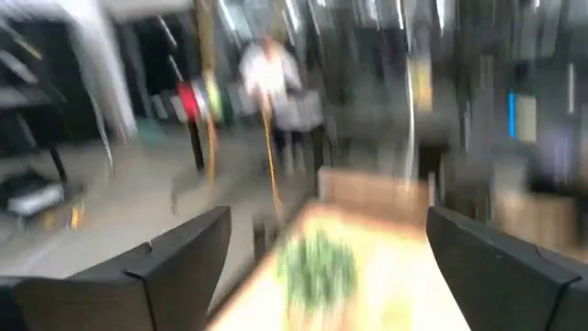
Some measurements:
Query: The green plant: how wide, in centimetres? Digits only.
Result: 10.8
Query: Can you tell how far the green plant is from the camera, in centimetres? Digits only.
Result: 42.7
